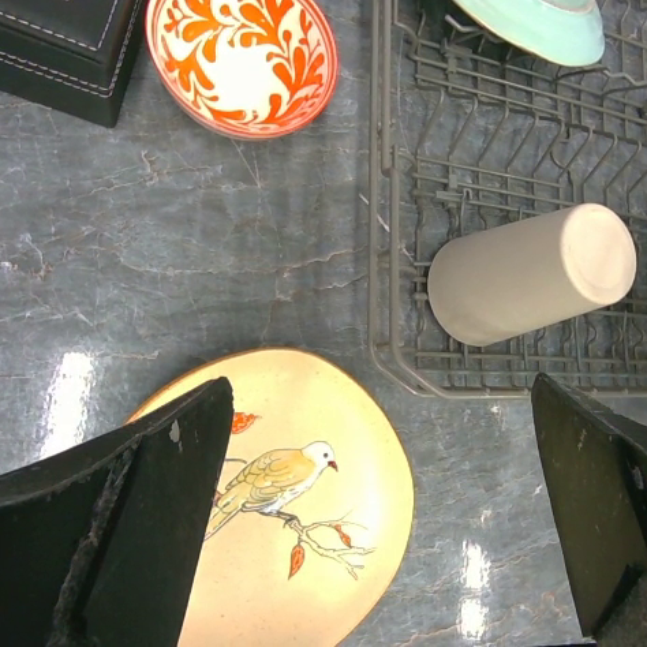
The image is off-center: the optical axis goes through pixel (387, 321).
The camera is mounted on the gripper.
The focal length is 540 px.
### Give me the signed offset of the beige cup from the camera along each of the axes x right, y down, z forward, in cm.
[8.1, -2.6, 32.5]

